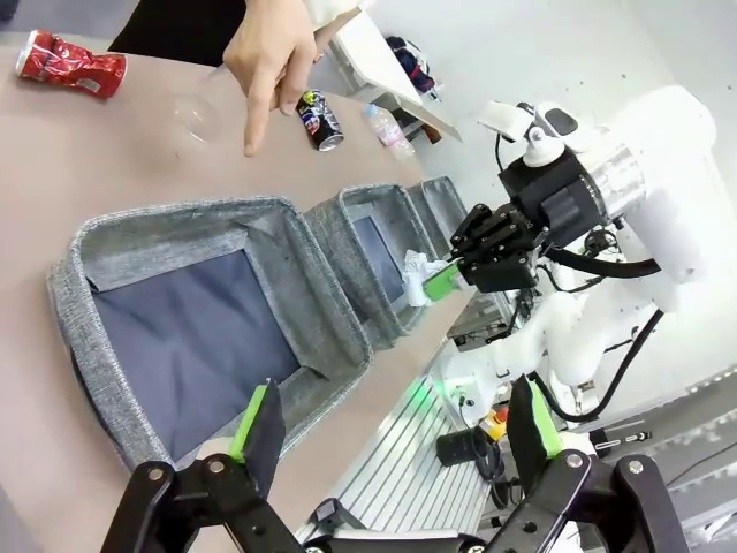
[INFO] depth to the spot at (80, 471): 9 inches
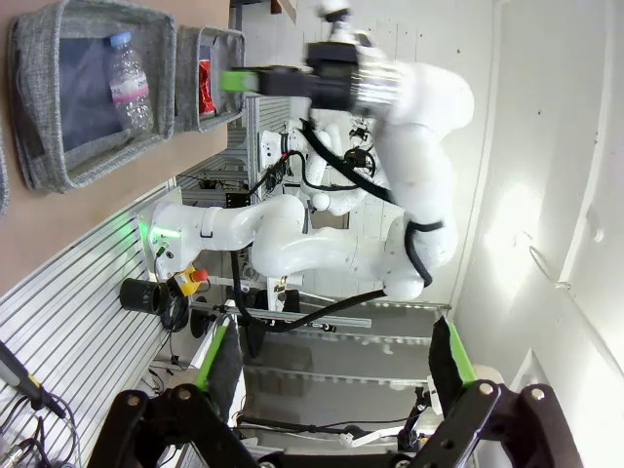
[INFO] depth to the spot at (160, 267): 35 inches
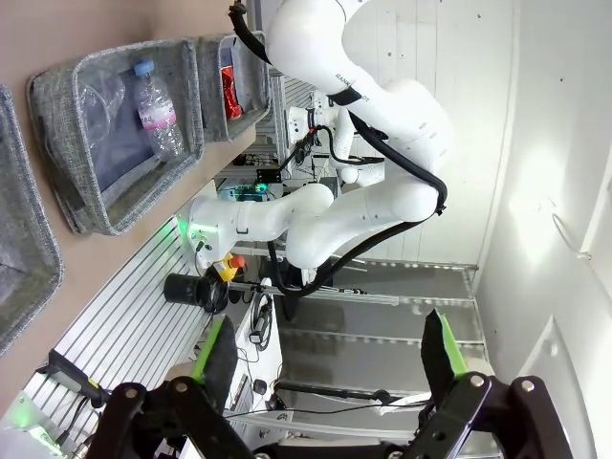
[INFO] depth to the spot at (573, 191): 71 inches
